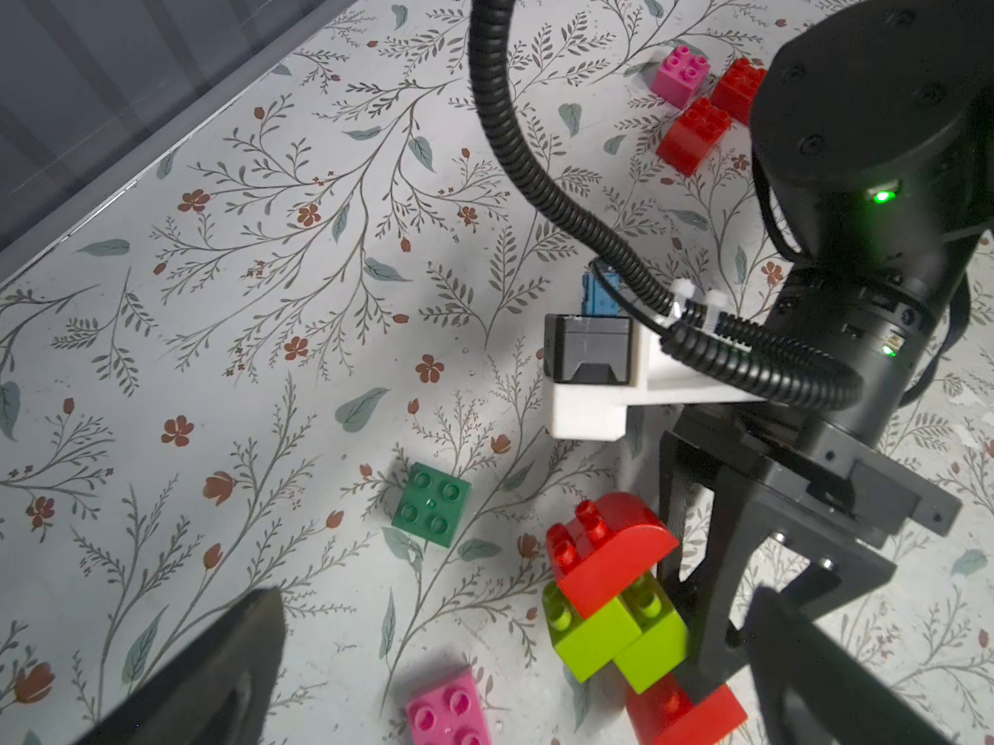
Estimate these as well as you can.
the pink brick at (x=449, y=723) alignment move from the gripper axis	left 26 mm, down 151 mm
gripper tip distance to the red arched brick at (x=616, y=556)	106 mm
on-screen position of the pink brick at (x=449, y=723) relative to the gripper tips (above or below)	below
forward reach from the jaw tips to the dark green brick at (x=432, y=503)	119 mm
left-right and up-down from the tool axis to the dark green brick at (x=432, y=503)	left 38 mm, down 92 mm
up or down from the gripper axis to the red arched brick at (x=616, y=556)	down
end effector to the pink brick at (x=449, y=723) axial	55 mm
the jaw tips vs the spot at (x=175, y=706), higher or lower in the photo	higher
